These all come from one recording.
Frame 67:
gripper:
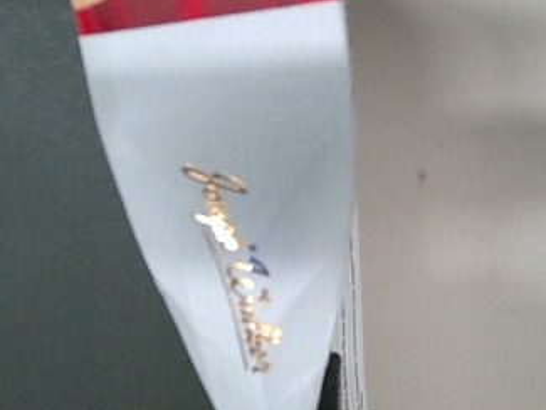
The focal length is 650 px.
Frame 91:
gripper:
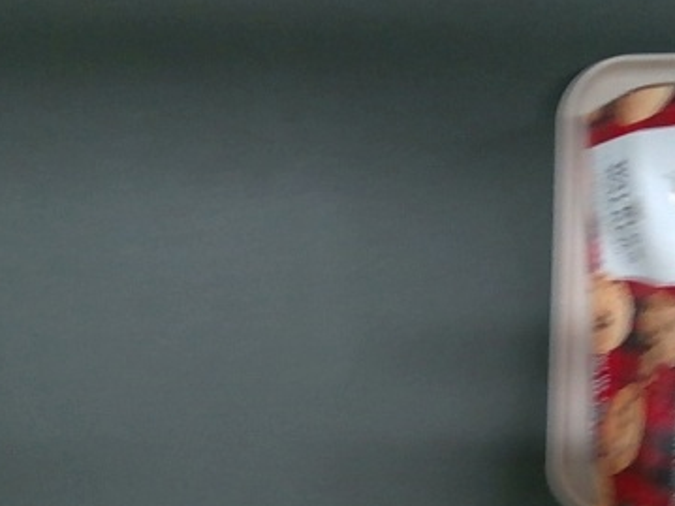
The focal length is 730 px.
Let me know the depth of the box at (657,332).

34.8 centimetres

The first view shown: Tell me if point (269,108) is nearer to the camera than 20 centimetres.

yes

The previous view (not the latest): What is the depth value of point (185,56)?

9.8 centimetres

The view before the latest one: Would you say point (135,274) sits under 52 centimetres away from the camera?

yes

